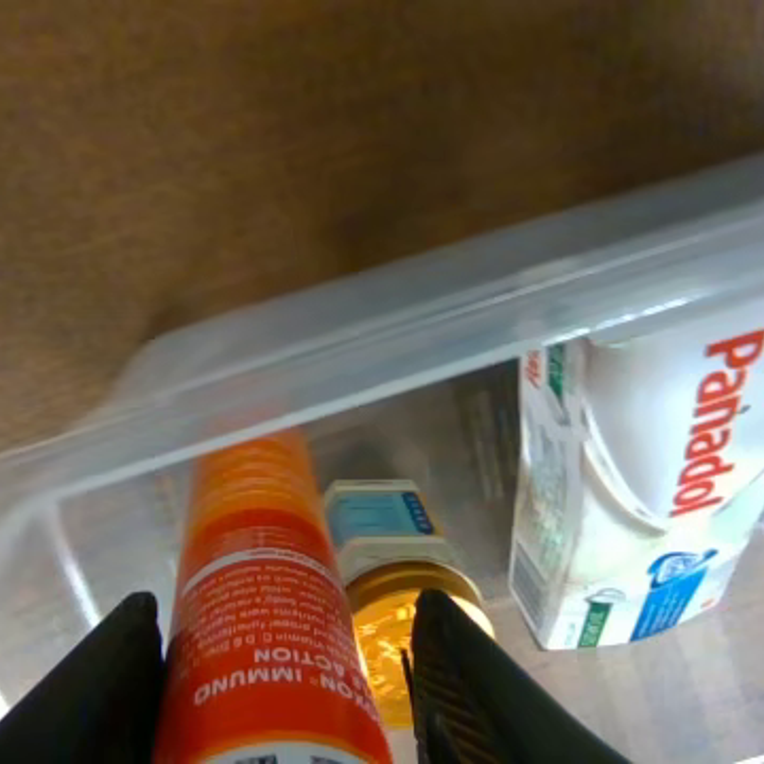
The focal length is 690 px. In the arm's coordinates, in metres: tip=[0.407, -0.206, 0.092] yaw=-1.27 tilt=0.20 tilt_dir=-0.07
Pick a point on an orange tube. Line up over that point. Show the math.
Orange tube: at (270, 690)
Spot straight below the gripper: (264, 408)
Error right in the picture ≈ -0.002 m
Error up in the picture ≈ 0.009 m, ignoring height (the point only appears below the landing spot because of the viewpoint)
Picture right, in the arm's axes = (cos(yaw), sin(yaw)) = (cos(-1.27), sin(-1.27)) = (0.296, -0.955)
Picture up, in the arm's axes = (-sin(yaw), cos(yaw)) = (0.955, 0.296)
Move = error right × picture right + error up × picture up = -0.002 × (0.296, -0.955) + 0.009 × (0.955, 0.296) = (0.008, 0.005) m
Target = tip + move = (0.407, -0.206) + (0.008, 0.005) = (0.415, -0.201) m
Length of the move = √(0.008² + 0.005²) = 0.009 m
Already lined up (within 0.02 m)? 0.009 < 0.02, so yes
